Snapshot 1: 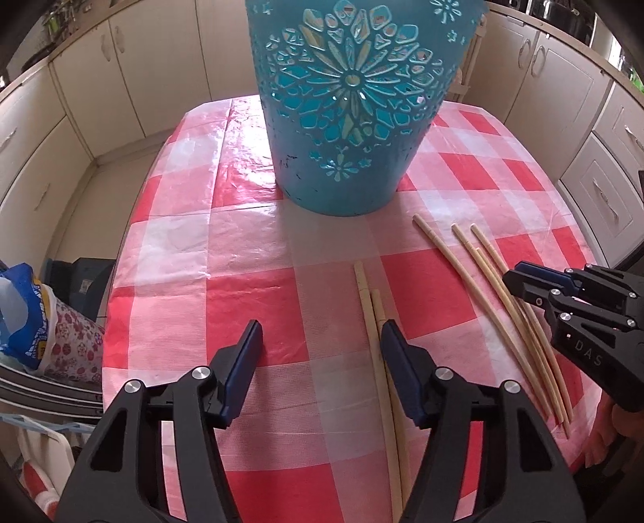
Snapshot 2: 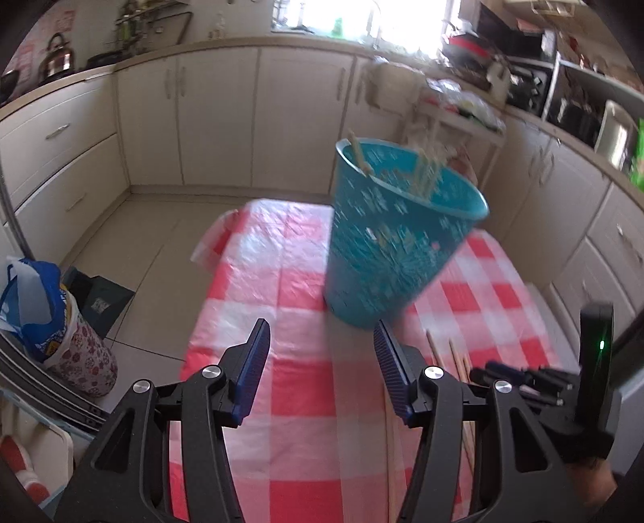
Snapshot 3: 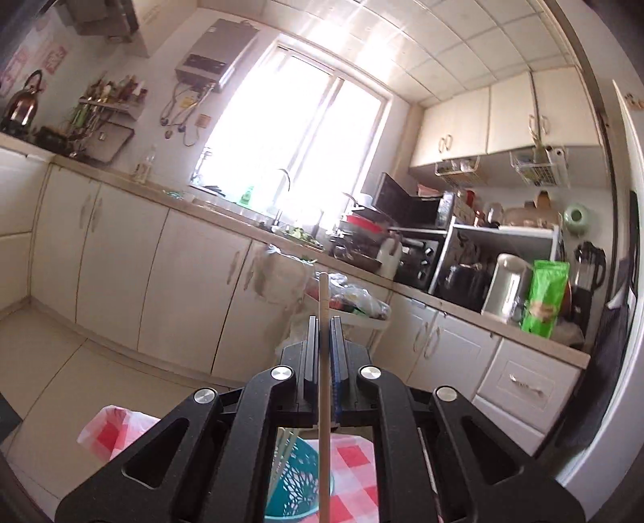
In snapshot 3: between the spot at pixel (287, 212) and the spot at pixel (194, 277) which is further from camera The spot at pixel (287, 212)
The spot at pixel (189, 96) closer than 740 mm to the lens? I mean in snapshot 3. No
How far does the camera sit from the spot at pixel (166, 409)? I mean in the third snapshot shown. 707 mm
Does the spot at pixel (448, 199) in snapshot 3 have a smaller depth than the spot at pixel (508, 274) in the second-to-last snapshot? No
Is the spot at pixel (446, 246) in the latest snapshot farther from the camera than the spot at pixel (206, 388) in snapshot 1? Yes
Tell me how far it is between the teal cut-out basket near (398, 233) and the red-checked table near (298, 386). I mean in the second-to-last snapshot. 151 mm
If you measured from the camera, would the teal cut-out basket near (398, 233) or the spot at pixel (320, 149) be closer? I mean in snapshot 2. The teal cut-out basket near (398, 233)
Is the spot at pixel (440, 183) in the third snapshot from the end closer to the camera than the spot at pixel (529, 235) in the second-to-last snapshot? Yes
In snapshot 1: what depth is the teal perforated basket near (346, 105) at 95 mm
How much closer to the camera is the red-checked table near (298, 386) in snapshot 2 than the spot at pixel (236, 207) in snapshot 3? 1244 mm
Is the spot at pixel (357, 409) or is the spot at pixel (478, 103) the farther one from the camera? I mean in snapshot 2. The spot at pixel (478, 103)
